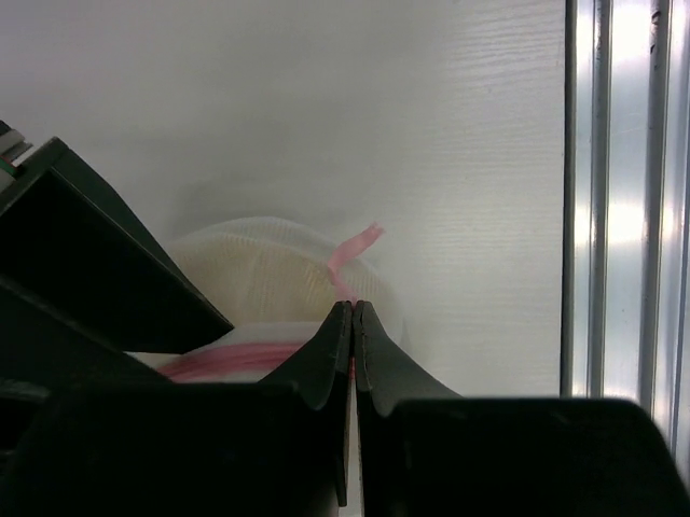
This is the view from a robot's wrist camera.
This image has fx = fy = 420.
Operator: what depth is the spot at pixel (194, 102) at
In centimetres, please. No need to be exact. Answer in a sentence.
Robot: Seen from the camera, the spot at pixel (194, 102) lies at a depth of 26 centimetres.
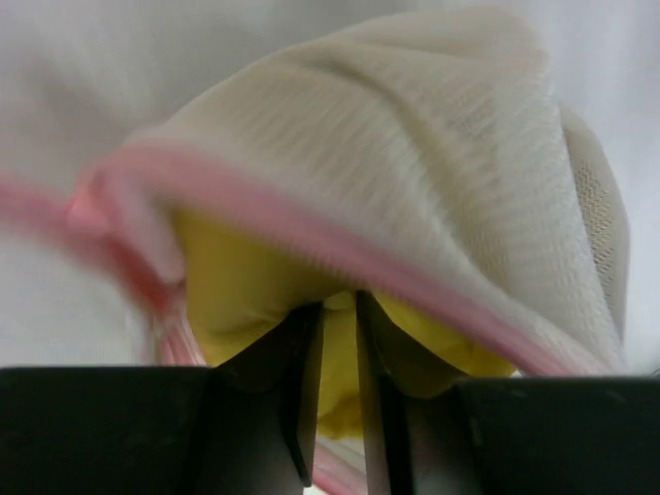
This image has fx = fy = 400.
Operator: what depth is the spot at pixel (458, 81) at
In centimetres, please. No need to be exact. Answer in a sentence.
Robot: Seen from the camera, the spot at pixel (458, 81) lies at a depth of 14 centimetres.
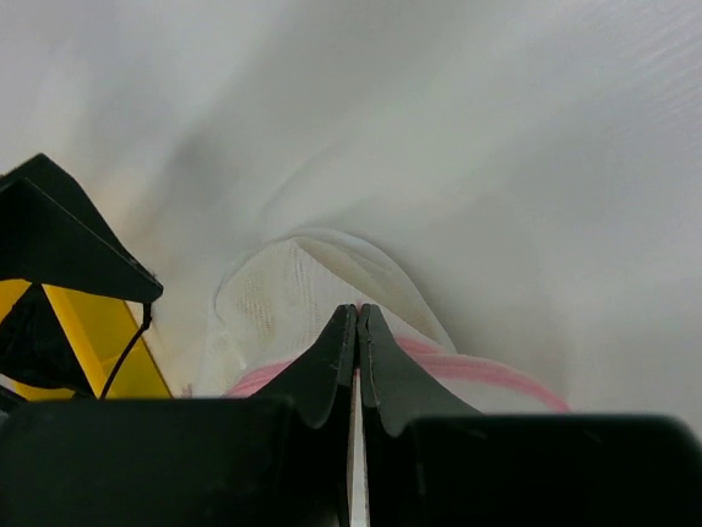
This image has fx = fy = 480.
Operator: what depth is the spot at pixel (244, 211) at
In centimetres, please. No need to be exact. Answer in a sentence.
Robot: Seen from the camera, the spot at pixel (244, 211) lies at a depth of 33 centimetres.
